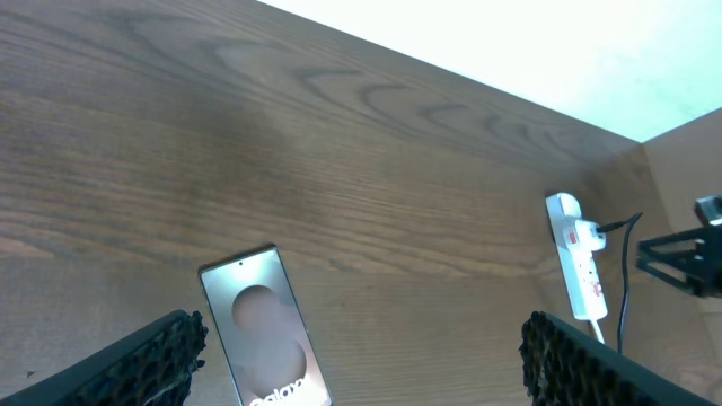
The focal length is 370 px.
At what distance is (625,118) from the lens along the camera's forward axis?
2.669 ft

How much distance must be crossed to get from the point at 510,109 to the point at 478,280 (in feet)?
1.154

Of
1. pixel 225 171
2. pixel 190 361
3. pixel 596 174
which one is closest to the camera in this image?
pixel 190 361

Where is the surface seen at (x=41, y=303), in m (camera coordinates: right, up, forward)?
(-0.249, -0.078, 0.280)

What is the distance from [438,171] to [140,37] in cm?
39.9

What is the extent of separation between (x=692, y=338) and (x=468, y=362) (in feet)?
1.950

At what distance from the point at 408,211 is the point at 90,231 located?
34.0cm

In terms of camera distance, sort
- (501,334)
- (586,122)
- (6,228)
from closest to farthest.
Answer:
1. (6,228)
2. (501,334)
3. (586,122)

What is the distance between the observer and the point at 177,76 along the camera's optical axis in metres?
0.394

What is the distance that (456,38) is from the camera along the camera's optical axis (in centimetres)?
56.8

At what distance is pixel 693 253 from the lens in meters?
0.448

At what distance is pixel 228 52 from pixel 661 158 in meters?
0.996

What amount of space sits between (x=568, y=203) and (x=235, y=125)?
533mm

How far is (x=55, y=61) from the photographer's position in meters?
0.341

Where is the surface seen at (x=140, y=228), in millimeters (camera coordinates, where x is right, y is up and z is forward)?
(-202, -22, 329)

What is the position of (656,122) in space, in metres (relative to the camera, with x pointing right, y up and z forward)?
(0.674, 0.187, 0.836)

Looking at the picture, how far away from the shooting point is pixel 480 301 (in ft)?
1.604

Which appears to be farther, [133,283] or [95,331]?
[133,283]

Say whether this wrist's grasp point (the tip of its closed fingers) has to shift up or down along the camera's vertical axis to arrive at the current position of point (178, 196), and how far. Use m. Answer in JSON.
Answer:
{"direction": "up", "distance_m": 0.040}

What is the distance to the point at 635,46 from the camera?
0.605m

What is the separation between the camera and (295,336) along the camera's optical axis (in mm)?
354

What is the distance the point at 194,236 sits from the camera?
0.348 m

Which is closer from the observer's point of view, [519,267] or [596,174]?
[519,267]

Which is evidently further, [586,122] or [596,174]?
[586,122]

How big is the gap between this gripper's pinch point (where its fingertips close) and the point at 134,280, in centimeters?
29.6

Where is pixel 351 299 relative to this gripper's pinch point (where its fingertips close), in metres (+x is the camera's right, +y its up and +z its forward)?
(-0.013, -0.072, 0.308)

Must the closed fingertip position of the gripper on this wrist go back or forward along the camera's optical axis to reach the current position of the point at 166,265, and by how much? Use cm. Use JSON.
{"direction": "forward", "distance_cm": 23.4}
